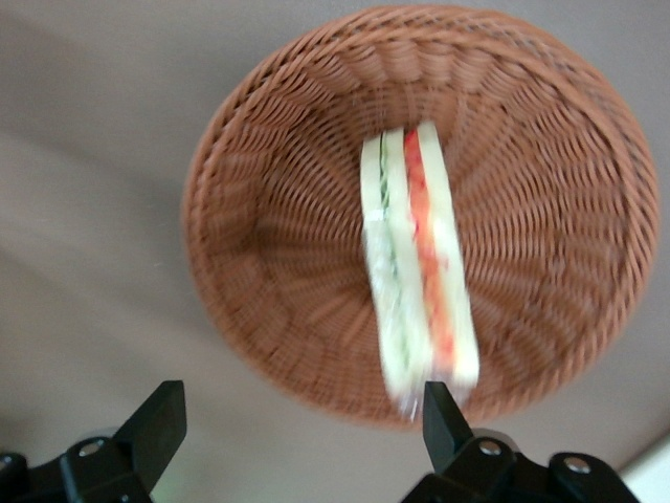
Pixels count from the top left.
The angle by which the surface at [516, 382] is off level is 58 degrees.
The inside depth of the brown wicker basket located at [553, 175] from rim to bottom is 1.9 inches.
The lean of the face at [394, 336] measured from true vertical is 44 degrees.
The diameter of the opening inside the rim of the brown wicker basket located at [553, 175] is 10.7 inches.
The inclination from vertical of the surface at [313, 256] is 85 degrees.
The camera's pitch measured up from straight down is 27 degrees.
